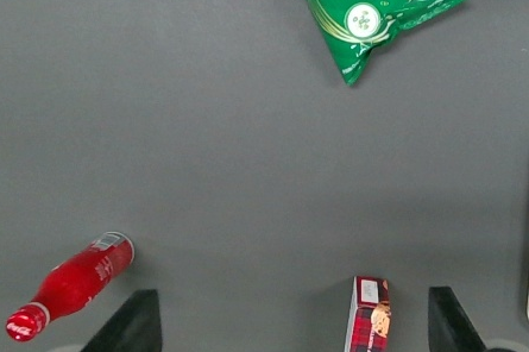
**Question:** For a straight-on approach to the plaid box at 365,349, what lateral and vertical repositioning does the gripper need first, in centimetres? Roughly is fine.
**Answer:** right by 6, down by 23

**Question:** The plaid box at 365,349: still ahead of the fingertips after they advance 43 centimetres in the direction they face? Return a boolean.
**Answer:** False

